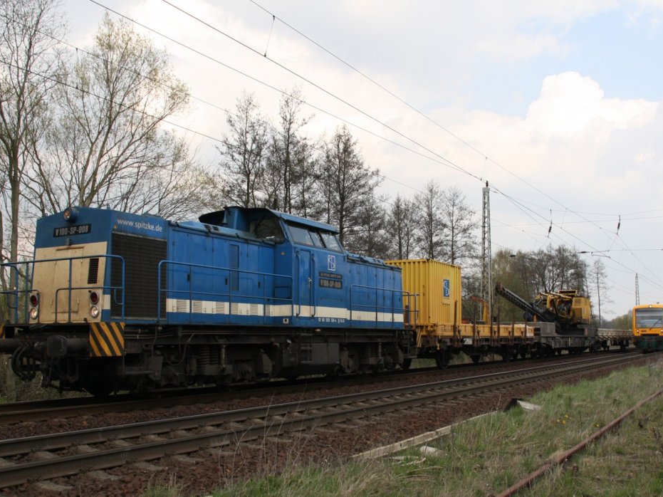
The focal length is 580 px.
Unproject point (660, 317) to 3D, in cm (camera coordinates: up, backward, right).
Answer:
(-401, -3374, 1919)

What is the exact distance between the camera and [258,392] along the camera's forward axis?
11563 mm

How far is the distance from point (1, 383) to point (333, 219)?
13573 millimetres

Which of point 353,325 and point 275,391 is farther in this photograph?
point 353,325

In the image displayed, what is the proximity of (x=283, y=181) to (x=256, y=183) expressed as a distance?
1.22 metres

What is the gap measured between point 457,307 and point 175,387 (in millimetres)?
10896

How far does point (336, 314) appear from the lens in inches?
543

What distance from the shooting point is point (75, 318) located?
9.37 meters

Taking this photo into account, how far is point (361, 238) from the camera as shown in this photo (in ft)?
85.2

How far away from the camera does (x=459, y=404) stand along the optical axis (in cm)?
1098

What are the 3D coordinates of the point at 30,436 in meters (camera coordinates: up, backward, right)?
(-2.12, -6.58, -3.39)

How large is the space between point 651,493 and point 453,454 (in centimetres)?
203

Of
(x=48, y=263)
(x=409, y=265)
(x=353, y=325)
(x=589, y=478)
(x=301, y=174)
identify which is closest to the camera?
(x=589, y=478)

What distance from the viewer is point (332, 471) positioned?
5570 mm

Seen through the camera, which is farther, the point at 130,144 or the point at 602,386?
the point at 130,144

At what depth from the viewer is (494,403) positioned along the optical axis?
36.8ft

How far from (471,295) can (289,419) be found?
27.5 meters

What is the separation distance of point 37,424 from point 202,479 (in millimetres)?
3254

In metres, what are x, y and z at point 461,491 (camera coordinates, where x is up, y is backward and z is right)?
(-2.10, -5.00, 1.12)

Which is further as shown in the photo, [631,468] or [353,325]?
[353,325]

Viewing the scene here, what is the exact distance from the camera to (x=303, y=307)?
41.2ft

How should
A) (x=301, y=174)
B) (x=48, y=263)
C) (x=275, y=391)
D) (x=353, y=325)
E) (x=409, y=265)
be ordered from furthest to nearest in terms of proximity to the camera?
1. (x=301, y=174)
2. (x=409, y=265)
3. (x=353, y=325)
4. (x=275, y=391)
5. (x=48, y=263)

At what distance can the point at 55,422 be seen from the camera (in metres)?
7.67
